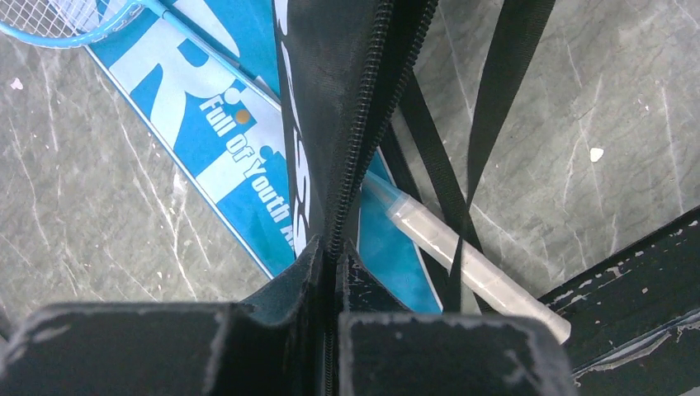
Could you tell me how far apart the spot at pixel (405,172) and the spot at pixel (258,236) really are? It comes to 133 mm.
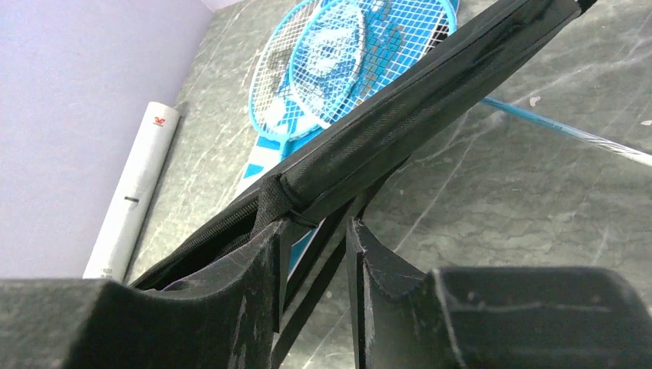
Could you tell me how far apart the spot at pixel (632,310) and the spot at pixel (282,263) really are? It comes to 110 mm.
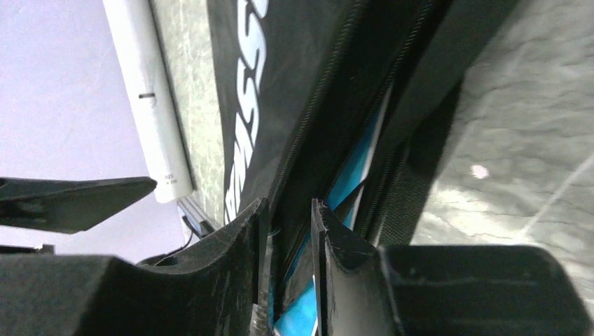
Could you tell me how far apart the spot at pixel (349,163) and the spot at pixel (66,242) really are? It comes to 685 mm.
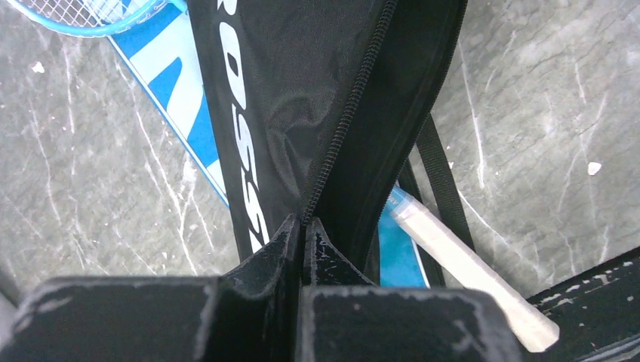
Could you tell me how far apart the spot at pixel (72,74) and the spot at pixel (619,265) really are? It comes to 511 mm.
